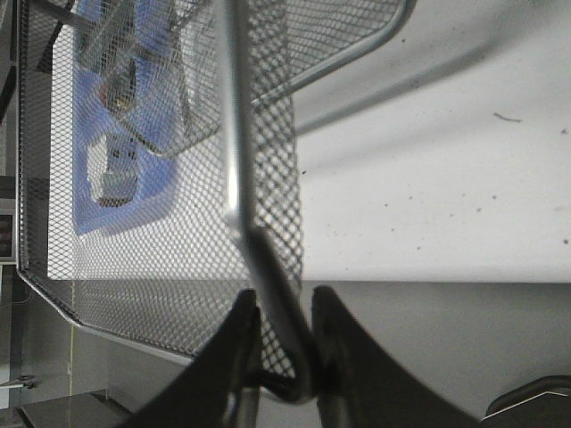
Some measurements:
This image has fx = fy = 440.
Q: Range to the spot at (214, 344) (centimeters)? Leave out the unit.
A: 9
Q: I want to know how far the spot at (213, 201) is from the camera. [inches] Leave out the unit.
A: 8
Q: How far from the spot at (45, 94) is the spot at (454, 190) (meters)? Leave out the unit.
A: 0.25
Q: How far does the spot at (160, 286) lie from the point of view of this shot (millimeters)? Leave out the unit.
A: 221
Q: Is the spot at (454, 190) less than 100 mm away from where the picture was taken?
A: no
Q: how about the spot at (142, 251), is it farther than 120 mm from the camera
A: yes
